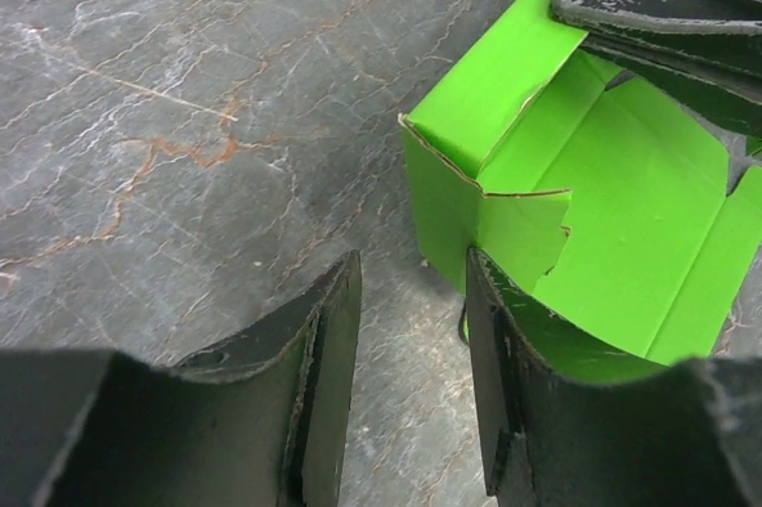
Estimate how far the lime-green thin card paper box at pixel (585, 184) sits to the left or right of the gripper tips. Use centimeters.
right: 7.6 centimetres

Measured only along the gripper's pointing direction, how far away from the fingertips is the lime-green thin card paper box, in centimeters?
6.8 centimetres

